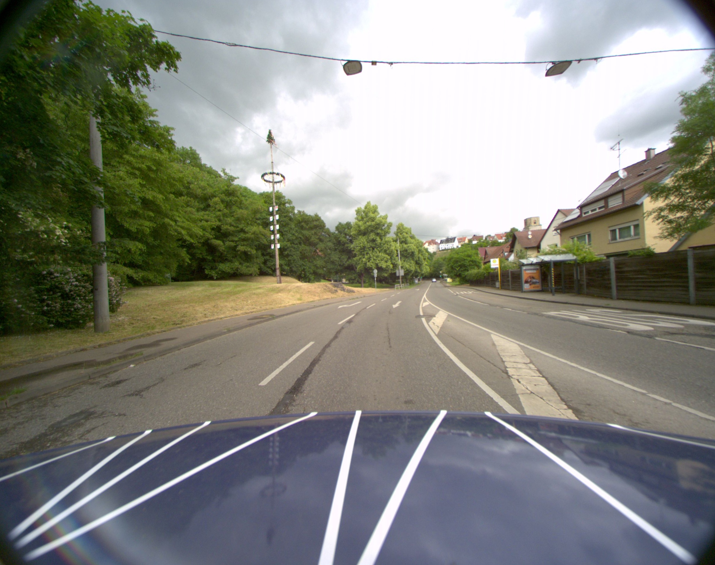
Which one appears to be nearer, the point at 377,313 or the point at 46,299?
the point at 46,299

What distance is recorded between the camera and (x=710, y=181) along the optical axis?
879 centimetres

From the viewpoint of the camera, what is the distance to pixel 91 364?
561cm

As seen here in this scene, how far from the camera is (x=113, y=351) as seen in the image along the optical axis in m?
6.70

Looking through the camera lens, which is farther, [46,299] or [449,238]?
[449,238]

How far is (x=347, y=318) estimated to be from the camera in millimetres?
11891

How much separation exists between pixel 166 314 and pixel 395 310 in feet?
36.6

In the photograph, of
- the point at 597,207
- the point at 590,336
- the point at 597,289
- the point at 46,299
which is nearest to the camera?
the point at 590,336

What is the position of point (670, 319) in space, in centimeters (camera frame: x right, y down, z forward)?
(1022, 121, 812)

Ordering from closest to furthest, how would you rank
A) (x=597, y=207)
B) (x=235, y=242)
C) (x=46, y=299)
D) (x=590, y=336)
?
(x=590, y=336), (x=46, y=299), (x=597, y=207), (x=235, y=242)

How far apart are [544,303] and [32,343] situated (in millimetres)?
20910

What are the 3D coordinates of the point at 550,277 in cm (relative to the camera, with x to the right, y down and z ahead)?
(1521, -38, 1972)

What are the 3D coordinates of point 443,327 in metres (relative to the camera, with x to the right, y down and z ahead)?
(3.05, 1.59, 8.90)

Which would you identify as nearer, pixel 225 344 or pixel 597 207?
pixel 225 344

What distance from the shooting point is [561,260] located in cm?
1722

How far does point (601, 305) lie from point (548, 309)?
201 cm

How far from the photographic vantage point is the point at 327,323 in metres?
10.6

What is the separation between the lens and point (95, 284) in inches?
297

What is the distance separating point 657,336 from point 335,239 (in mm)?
57165

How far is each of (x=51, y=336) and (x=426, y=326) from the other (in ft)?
38.7

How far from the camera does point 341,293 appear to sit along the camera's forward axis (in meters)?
27.5

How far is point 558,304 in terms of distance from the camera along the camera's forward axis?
13.3 m

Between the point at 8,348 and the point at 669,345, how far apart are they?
637 inches
